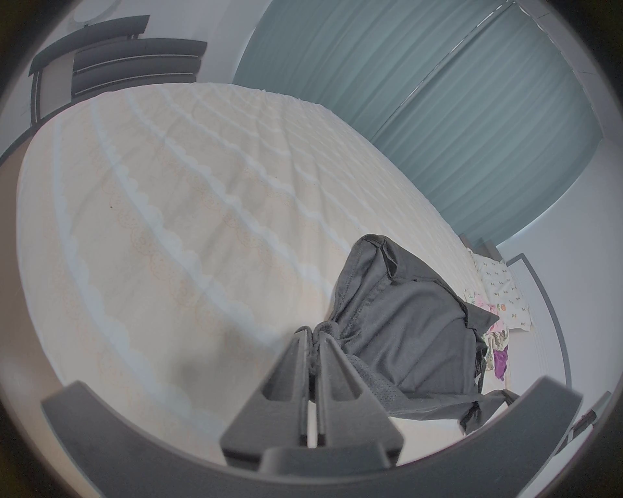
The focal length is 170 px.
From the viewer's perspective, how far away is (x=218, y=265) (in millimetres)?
129

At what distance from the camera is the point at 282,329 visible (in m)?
0.13

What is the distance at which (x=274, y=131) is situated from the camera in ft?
1.05

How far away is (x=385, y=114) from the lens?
1071 millimetres

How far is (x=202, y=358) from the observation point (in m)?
0.09

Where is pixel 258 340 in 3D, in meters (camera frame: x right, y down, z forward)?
(-0.040, 0.071, 0.116)

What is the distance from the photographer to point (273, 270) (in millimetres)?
155

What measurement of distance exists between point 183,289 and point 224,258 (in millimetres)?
43

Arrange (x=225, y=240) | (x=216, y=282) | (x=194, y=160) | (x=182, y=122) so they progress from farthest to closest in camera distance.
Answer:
(x=182, y=122)
(x=194, y=160)
(x=225, y=240)
(x=216, y=282)

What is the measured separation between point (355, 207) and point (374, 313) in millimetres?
203

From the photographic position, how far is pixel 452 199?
122.3cm

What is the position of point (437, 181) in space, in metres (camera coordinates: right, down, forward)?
(1.124, -0.599, 1.203)

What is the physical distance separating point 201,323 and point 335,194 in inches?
10.77

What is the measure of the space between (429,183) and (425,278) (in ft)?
4.80

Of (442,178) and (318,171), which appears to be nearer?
(318,171)

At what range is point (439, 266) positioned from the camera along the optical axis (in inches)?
16.64

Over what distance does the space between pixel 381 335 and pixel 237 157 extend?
0.29m

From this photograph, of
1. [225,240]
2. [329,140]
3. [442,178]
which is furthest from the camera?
[442,178]

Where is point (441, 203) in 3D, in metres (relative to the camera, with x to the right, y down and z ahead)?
(1.224, -0.424, 1.294)

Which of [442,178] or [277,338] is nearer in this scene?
[277,338]

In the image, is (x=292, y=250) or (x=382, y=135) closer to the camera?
(x=292, y=250)

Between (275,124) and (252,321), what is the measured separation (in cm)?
42.1

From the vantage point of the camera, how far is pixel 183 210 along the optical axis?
0.13 meters
